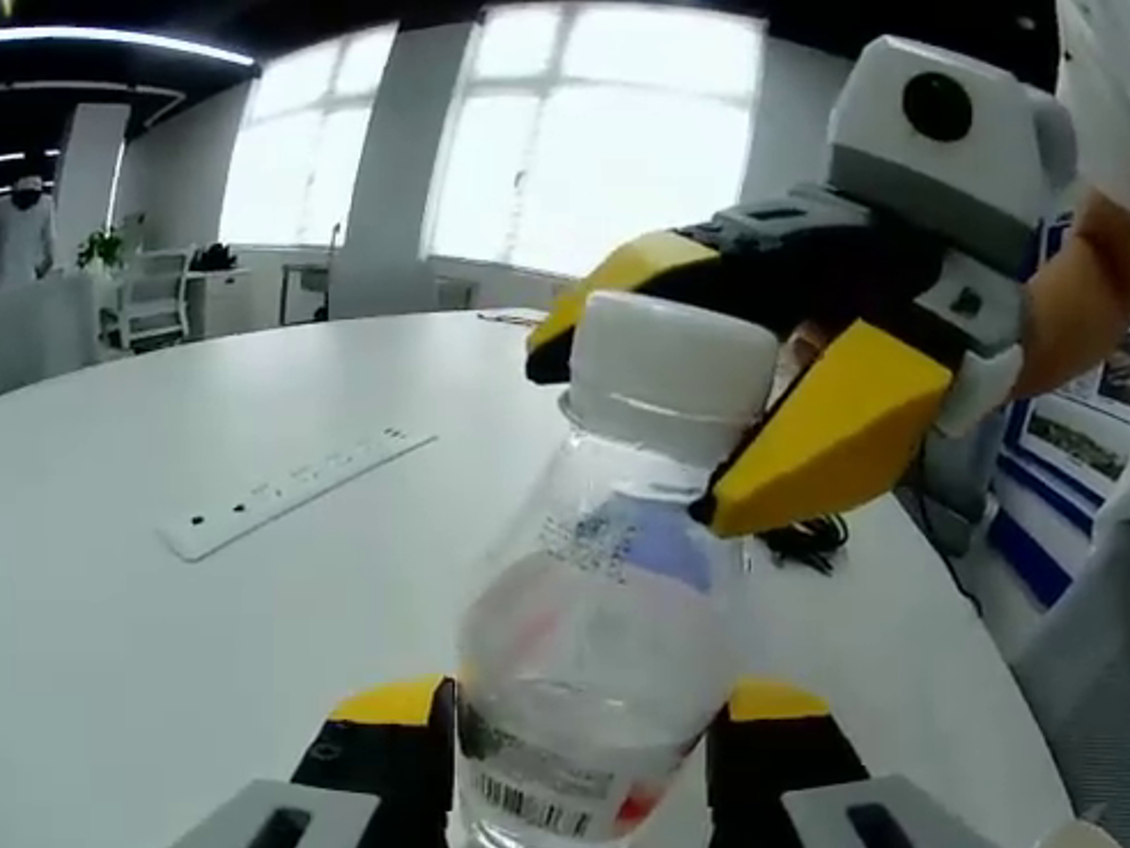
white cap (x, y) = (664, 361)
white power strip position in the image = (292, 495)
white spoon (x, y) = white spoon not found
